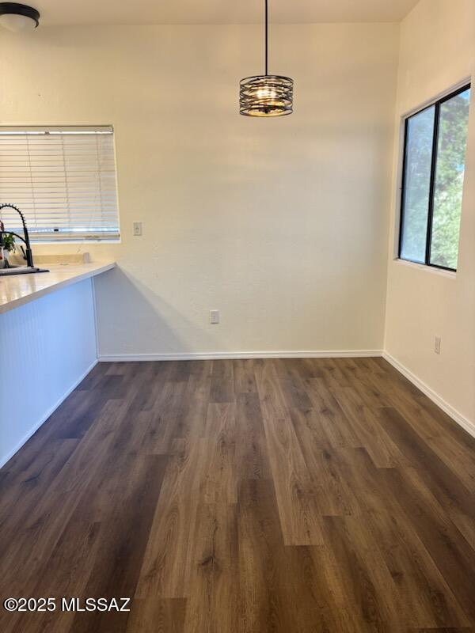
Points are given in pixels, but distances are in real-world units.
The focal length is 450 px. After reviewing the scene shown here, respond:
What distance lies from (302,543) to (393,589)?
0.37 metres

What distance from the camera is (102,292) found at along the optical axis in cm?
407

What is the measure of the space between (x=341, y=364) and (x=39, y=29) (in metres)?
3.75

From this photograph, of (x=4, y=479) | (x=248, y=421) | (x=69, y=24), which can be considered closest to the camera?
(x=4, y=479)

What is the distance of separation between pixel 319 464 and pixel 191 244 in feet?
7.66

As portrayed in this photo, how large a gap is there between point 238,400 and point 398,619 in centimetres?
188

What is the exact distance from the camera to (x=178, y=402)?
321 cm

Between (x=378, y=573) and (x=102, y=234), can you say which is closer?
(x=378, y=573)

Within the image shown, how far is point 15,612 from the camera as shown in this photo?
4.86ft

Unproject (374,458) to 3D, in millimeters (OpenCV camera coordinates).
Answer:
(738, 764, 2422)

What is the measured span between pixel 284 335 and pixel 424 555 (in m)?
2.60

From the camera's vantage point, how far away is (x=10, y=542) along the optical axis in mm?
1808

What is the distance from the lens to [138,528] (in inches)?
74.1

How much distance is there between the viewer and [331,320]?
417cm

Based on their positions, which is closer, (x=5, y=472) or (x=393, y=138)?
(x=5, y=472)

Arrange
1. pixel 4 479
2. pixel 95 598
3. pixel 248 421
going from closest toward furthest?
pixel 95 598, pixel 4 479, pixel 248 421

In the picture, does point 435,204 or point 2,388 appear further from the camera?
point 435,204

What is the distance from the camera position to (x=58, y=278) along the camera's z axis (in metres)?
2.81

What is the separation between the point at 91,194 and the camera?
3.96 m

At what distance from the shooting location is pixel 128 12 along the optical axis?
3.42 metres

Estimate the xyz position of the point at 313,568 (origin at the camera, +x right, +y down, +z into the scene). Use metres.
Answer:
(0.28, 0.93, 1.66)

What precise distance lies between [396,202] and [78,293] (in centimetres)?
282

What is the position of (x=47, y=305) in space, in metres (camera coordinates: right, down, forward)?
(-1.30, -0.07, 3.06)
